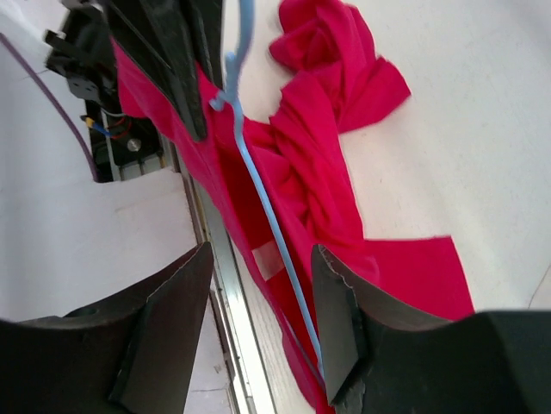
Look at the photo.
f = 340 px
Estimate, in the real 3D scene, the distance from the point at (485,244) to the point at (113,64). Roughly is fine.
0.48 m
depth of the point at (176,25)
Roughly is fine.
0.15 m
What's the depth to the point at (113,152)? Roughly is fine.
0.47 m
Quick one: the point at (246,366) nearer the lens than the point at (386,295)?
no
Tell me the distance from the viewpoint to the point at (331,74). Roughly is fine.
0.38 m
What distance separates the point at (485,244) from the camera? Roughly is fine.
0.39 m
